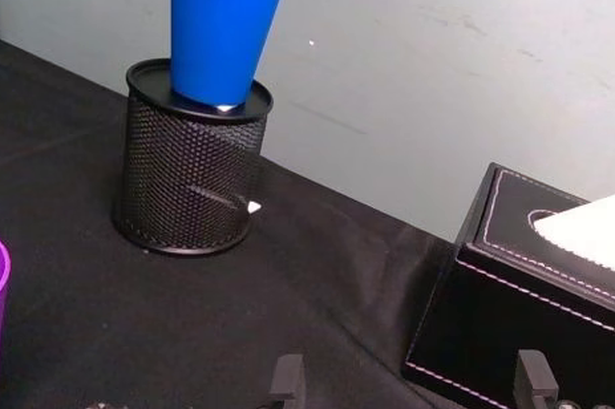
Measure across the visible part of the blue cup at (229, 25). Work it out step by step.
Physical size: about 5.0 cm
Edges: (172, 9), (266, 37)
Apparent size = sqrt((266 - 172)^2 + (37 - 9)^2) = 98 px
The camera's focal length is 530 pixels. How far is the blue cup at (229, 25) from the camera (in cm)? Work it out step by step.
Distance from the camera = focal length * physical size / apparent size = 530 * 5.0 / 98 = 27.0 cm
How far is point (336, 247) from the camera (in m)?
0.38
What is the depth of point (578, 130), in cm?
62.3
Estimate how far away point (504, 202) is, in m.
0.31
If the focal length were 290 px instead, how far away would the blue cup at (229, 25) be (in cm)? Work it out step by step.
Distance from the camera = focal length * physical size / apparent size = 290 * 5.0 / 98 = 14.8 cm
